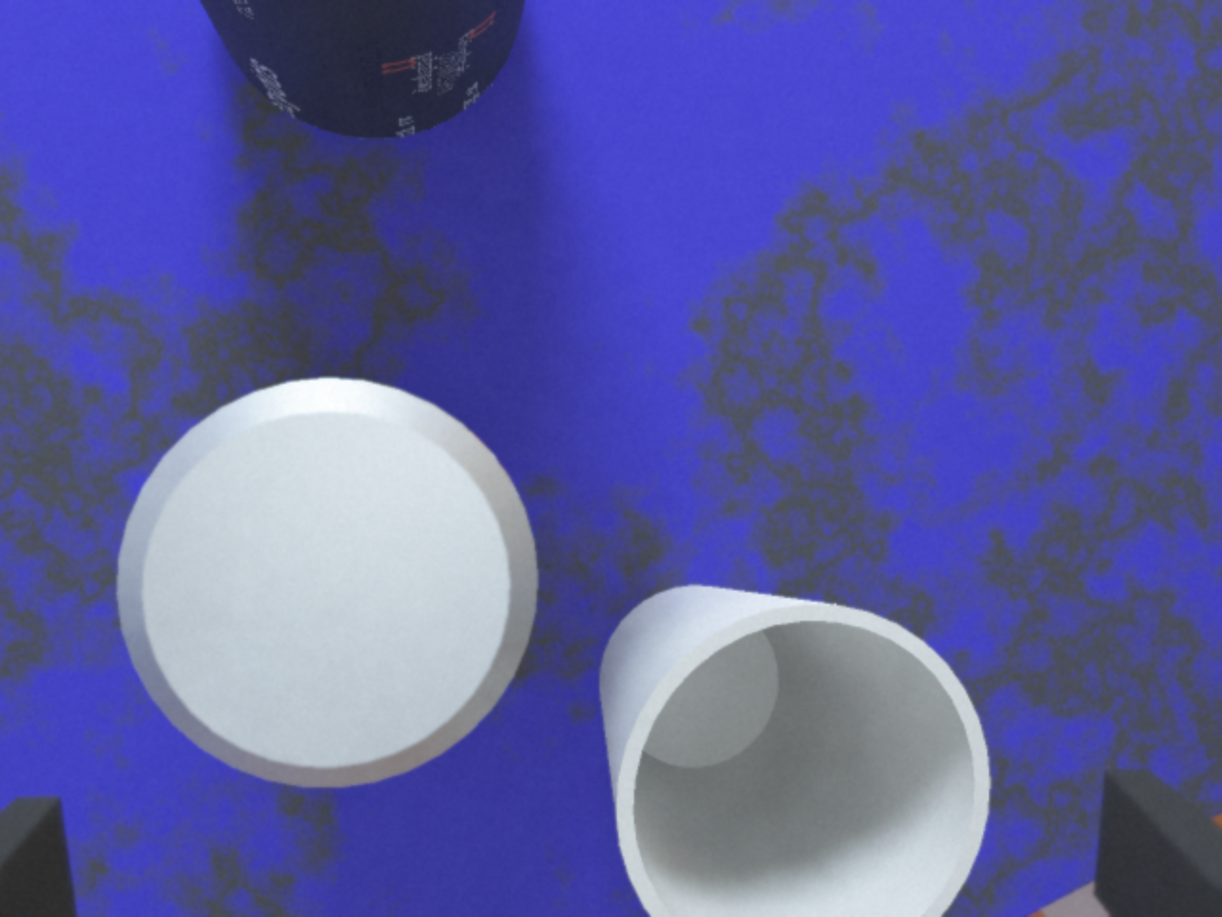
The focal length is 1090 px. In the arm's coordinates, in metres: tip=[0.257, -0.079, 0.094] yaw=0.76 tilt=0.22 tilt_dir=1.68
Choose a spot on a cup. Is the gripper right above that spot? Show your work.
Cup: at (787, 759)
Where the gripper would land: (488, 575)
Offset right in the image: about 0.070 m
Offset up in the image: about -0.045 m
Image right, in the arm's axes = (cos(yaw), sin(yaw)) = (cos(0.76), sin(0.76)) = (0.725, 0.689)
Image up, in the arm's axes = (-sin(yaw), cos(yaw)) = (-0.689, 0.725)
Move = offset right * image right + offset up * image up = 0.070 * (0.725, 0.689) + (-0.045) * (-0.689, 0.725) = (0.082, 0.016) m
Target = tip + move = (0.257, -0.079) + (0.082, 0.016) = (0.339, -0.063) m
Distance to move = sqrt(0.082^2 + 0.016^2) = 0.084 m
Lined up (within 0.02 m)? 0.084 >= 0.02, so no
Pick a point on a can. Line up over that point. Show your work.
Can: at (327, 583)
Where the gripper would land: (488, 575)
Offset right in the image: about -0.027 m
Offset up in the image: about 0.021 m
Image right, in the arm's axes = (cos(yaw), sin(yaw)) = (cos(0.76), sin(0.76)) = (0.725, 0.689)
Image up, in the arm's axes = (-sin(yaw), cos(yaw)) = (-0.689, 0.725)
Move = offset right * image right + offset up * image up = -0.027 * (0.725, 0.689) + 0.021 * (-0.689, 0.725) = (-0.034, -0.003) m
Target = tip + move = (0.257, -0.079) + (-0.034, -0.003) = (0.223, -0.082) m
Distance to move = sqrt((-0.034)^2 + (-0.003)^2) = 0.034 m
Already lined up (within 0.02 m)? 0.034 >= 0.02, so no
